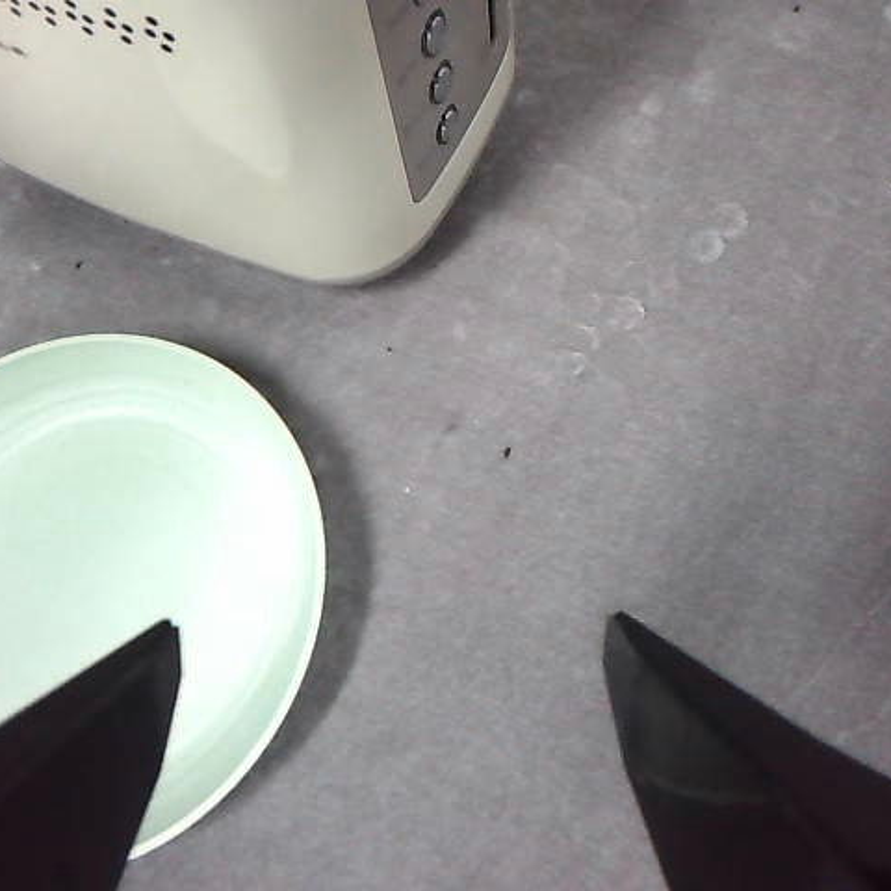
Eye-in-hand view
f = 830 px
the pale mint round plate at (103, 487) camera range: 0.339 metres
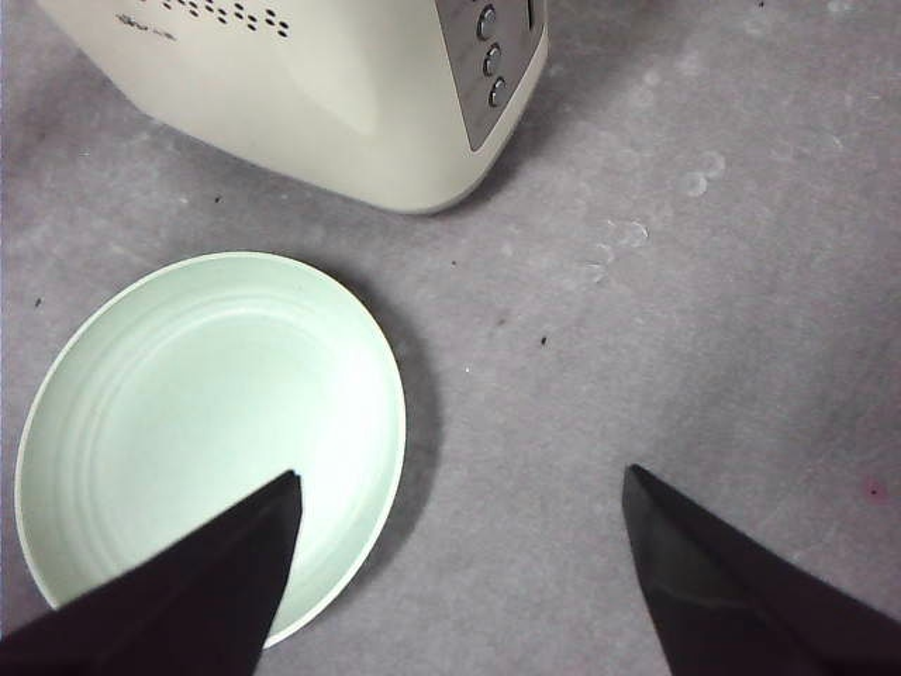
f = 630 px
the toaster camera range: 0.256 metres
